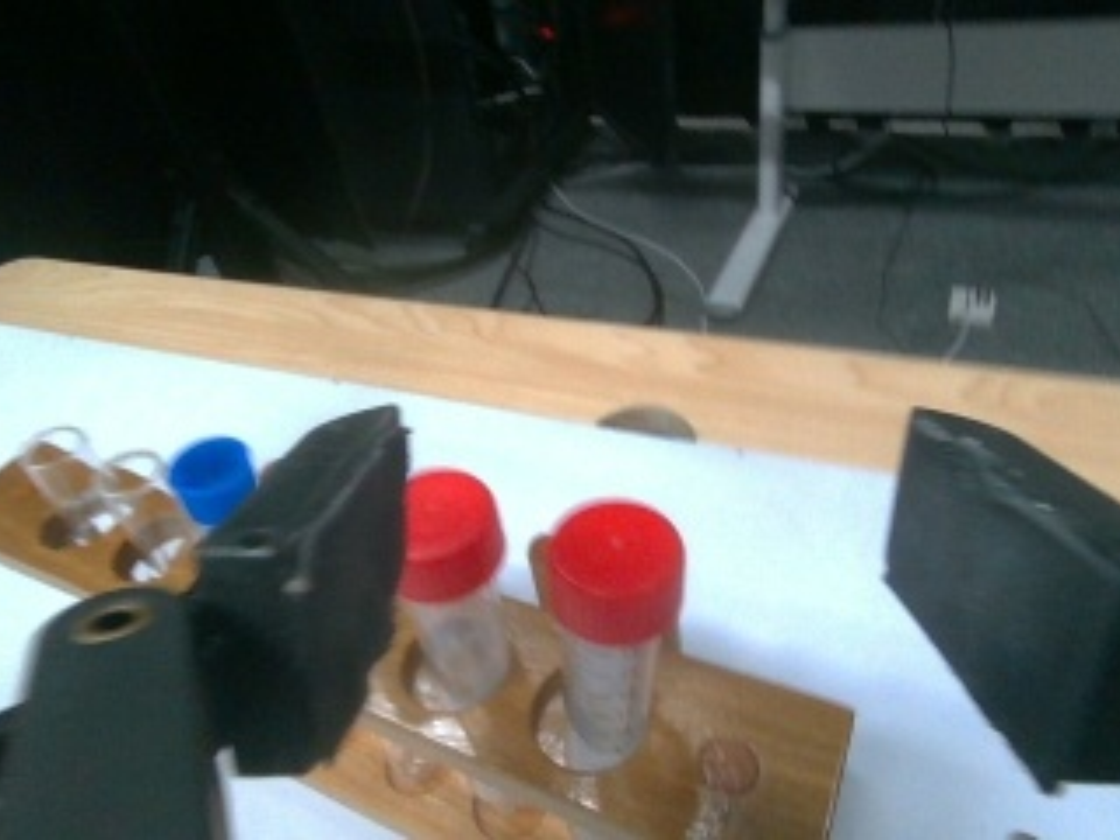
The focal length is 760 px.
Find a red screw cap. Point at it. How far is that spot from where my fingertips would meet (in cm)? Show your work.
Where the fingertips would meet: at (632, 463), depth ~ 11.2 cm
Red screw cap: at (617, 554), depth ~ 11.3 cm
Forward = object depth - fingertip depth = 11.3 - 11.2 = 0.1 cm
Right of the fingertips ~ -0.2 cm
Down from the fingertips ~ 1.4 cm
Distance = sqrt(forward**2 + right**2 + down**2) = sqrt(0.1**2 + (-0.2)**2 + 1.4**2) = 1.4 cm
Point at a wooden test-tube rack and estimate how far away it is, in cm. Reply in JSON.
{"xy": [729, 775], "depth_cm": 13.1}
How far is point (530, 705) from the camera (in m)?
0.147
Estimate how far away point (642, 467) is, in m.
0.308
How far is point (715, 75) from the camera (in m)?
1.938
